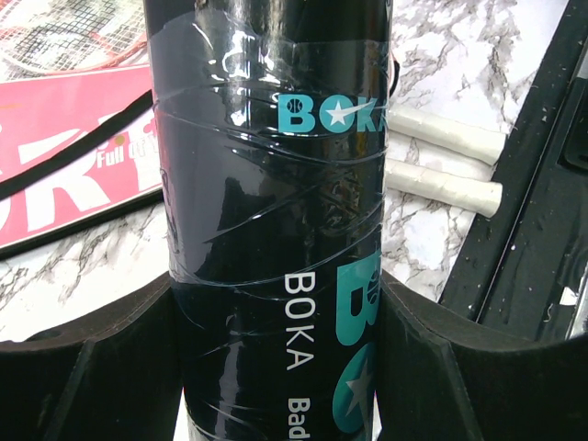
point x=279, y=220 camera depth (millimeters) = 81
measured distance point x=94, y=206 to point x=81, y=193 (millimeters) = 23
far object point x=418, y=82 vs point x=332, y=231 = point x=418, y=82
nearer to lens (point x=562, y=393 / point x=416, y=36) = point x=562, y=393
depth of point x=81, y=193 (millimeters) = 356
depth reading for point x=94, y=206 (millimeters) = 348
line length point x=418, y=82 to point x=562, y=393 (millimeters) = 393
